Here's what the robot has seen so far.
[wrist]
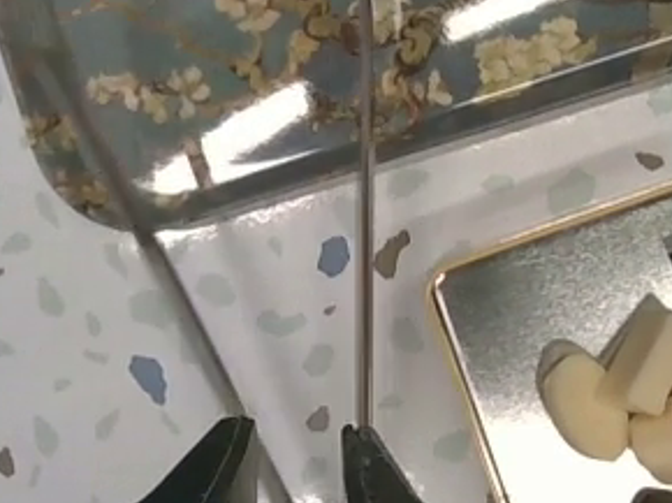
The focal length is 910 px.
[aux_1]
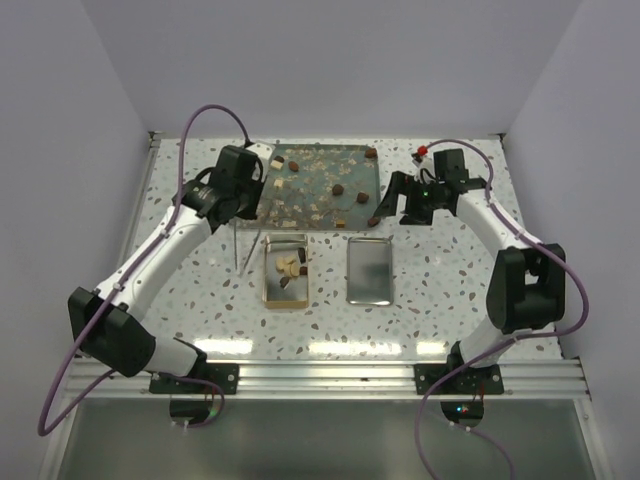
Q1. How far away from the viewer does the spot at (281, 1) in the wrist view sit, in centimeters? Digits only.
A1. 34.0

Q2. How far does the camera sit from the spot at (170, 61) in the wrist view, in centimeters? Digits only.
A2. 34.9

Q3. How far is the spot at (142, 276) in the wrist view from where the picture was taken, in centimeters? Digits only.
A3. 35.9

